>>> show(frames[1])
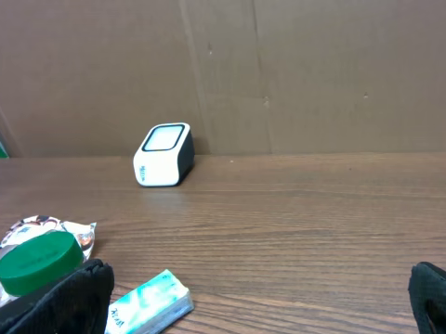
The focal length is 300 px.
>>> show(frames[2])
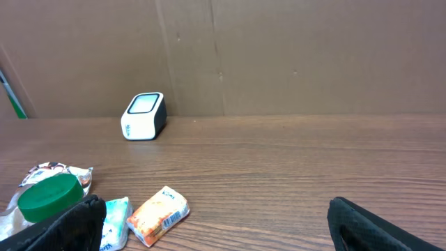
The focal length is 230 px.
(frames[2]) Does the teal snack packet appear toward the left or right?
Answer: left
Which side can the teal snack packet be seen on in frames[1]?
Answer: left
